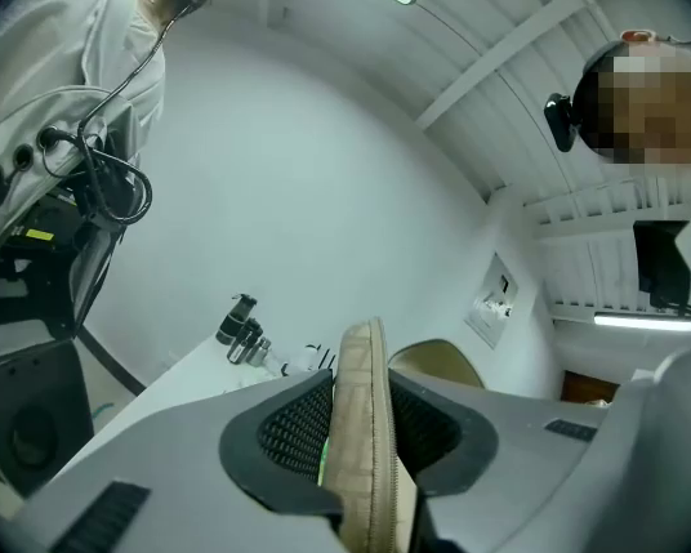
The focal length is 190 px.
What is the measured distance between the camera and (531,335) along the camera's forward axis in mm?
1825

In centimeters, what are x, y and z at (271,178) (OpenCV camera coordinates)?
(-43.1, -56.5, 102.2)

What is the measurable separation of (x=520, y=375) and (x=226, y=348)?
3047mm

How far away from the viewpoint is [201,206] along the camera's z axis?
924 millimetres

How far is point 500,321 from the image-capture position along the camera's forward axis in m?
1.23

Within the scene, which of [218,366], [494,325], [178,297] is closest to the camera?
[218,366]

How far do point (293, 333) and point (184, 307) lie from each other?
2.089 ft

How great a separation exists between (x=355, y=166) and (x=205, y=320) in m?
1.28

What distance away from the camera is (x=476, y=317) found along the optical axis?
114.8 centimetres

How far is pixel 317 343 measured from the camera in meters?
1.10

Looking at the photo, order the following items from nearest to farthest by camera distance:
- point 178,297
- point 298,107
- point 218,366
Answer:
point 218,366
point 178,297
point 298,107

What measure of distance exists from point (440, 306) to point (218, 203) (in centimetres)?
155.3

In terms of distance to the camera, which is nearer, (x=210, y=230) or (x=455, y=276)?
(x=210, y=230)

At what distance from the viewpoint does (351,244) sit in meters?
1.15

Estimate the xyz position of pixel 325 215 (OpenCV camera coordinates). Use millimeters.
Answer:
(-118, -355, 1108)

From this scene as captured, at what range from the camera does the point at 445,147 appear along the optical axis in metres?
1.35

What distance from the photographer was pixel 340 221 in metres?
1.13

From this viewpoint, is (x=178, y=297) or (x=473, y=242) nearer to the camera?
(x=178, y=297)

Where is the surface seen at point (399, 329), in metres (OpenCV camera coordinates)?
(0.353, 0.352, 1.236)

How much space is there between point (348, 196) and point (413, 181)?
1.688 ft

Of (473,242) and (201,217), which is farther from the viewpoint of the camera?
(473,242)

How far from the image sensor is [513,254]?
1278 mm

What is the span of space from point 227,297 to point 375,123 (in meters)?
1.51
